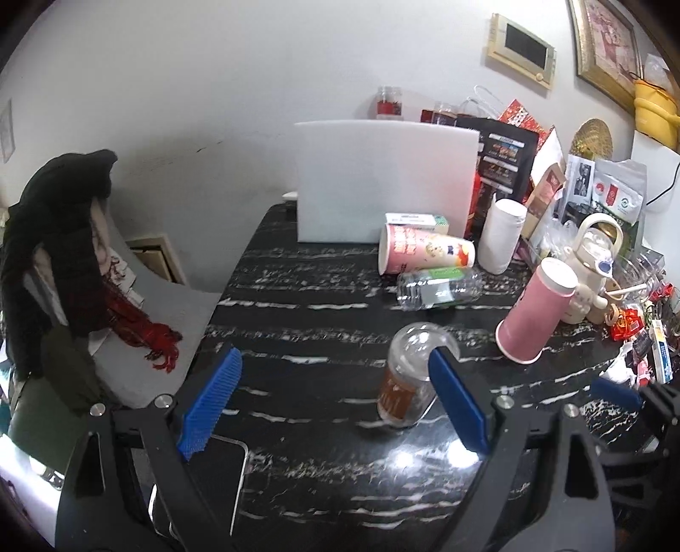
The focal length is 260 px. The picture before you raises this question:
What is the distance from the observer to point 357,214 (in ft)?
1.68

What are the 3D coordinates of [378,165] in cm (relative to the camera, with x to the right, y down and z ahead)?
(7.9, -19.8, 45.4)

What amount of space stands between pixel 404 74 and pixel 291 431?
749 millimetres

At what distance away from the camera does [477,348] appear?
0.33 m

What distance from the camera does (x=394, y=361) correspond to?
19.2cm

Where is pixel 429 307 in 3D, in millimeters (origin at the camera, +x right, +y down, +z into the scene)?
(138, 53, 369)

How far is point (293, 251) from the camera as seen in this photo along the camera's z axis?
527mm

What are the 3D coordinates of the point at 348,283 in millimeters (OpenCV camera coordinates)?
(22, 21, 445)

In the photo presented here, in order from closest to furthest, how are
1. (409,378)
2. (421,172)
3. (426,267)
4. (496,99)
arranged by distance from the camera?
1. (409,378)
2. (426,267)
3. (421,172)
4. (496,99)

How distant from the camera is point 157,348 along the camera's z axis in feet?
2.08

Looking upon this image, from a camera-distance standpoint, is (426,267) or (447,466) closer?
(447,466)

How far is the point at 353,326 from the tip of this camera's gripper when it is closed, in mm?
246

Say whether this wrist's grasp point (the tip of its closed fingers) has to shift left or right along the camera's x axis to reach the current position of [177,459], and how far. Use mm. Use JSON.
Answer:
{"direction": "left", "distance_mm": 42}

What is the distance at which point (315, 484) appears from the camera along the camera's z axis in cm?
20.0

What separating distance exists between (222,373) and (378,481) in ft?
0.73

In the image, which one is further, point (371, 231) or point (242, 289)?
point (371, 231)

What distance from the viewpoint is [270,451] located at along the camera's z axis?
22.9 centimetres

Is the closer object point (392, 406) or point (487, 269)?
point (392, 406)

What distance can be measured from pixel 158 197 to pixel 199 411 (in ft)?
3.00

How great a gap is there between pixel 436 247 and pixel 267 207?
0.52 metres

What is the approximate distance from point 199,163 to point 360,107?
48.9 cm

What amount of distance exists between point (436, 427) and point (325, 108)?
690 millimetres

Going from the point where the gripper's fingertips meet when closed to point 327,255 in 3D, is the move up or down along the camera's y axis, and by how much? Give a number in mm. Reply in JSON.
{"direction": "up", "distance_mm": 67}

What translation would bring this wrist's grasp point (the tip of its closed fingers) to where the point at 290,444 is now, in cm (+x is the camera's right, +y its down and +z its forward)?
(-5.0, 15.5, 10.7)

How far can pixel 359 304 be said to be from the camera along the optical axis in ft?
1.33

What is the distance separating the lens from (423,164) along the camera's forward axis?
1.430ft

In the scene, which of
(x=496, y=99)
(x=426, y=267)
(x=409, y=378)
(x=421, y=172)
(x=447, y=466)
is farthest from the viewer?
(x=496, y=99)
